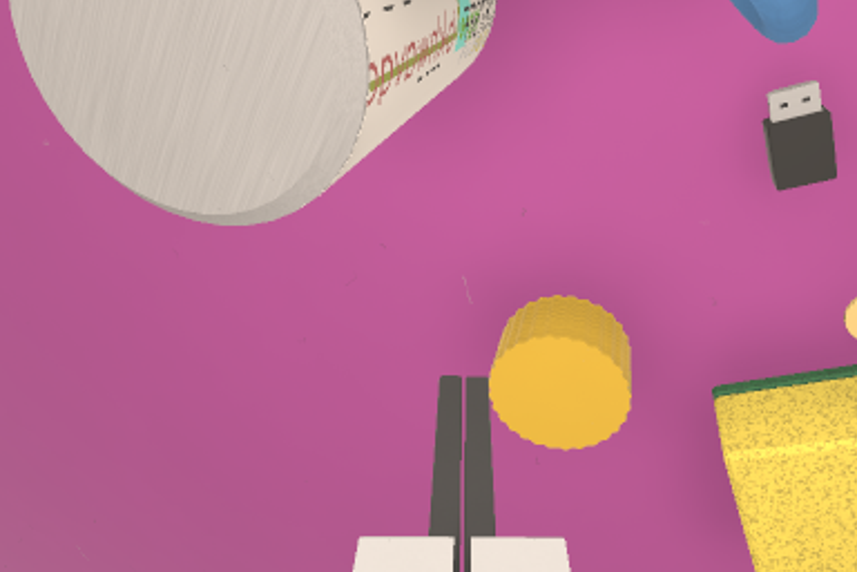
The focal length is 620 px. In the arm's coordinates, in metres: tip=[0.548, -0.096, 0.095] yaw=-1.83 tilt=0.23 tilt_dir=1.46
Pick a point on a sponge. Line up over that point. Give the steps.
Sponge: pixel (831, 497)
Spot straight below the gripper: (523, 236)
Gap right in the picture ≈ 0.117 m
Gap up in the picture ≈ -0.067 m
Picture right, in the arm's axes = (cos(yaw), sin(yaw)) = (cos(-1.83), sin(-1.83)) = (-0.256, -0.967)
Picture up, in the arm's axes = (-sin(yaw), cos(yaw)) = (0.967, -0.256)
Move = gap right × picture right + gap up × picture up = 0.117 × (-0.256, -0.967) + (-0.067) × (0.967, -0.256) = (-0.095, -0.096) m
Target = tip + move = (0.548, -0.096) + (-0.095, -0.096) = (0.453, -0.192) m
Distance to move = √((-0.095)² + (-0.096)²) = 0.135 m
Lined up to begin with (within 0.02 m)? 0.135 ≥ 0.02, so no
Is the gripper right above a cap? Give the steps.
Cap: pixel (563, 374)
Spot straight below the gripper: (523, 236)
Gap right in the picture ≈ 0.022 m
Gap up in the picture ≈ -0.040 m
Picture right, in the arm's axes = (cos(yaw), sin(yaw)) = (cos(-1.83), sin(-1.83)) = (-0.256, -0.967)
Picture up, in the arm's axes = (-sin(yaw), cos(yaw)) = (0.967, -0.256)
Move = gap right × picture right + gap up × picture up = 0.022 × (-0.256, -0.967) + (-0.040) × (0.967, -0.256) = (-0.044, -0.011) m
Target = tip + move = (0.548, -0.096) + (-0.044, -0.011) = (0.504, -0.107) m
Distance to move = √((-0.044)² + (-0.011)²) = 0.045 m
Lined up (within 0.02 m)? 0.045 ≥ 0.02, so no
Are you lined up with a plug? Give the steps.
Plug: pixel (800, 137)
Spot straight below the gripper: (523, 236)
Gap right in the picture ≈ 0.085 m
Gap up in the picture ≈ 0.049 m
Picture right, in the arm's axes = (cos(yaw), sin(yaw)) = (cos(-1.83), sin(-1.83)) = (-0.256, -0.967)
Picture up, in the arm's axes = (-sin(yaw), cos(yaw)) = (0.967, -0.256)
Move = gap right × picture right + gap up × picture up = 0.085 × (-0.256, -0.967) + 0.049 × (0.967, -0.256) = (0.026, -0.095) m
Target = tip + move = (0.548, -0.096) + (0.026, -0.095) = (0.574, -0.191) m
Distance to move = √(0.026² + (-0.095)²) = 0.098 m
Lined up (within 0.02 m)? 0.098 ≥ 0.02, so no
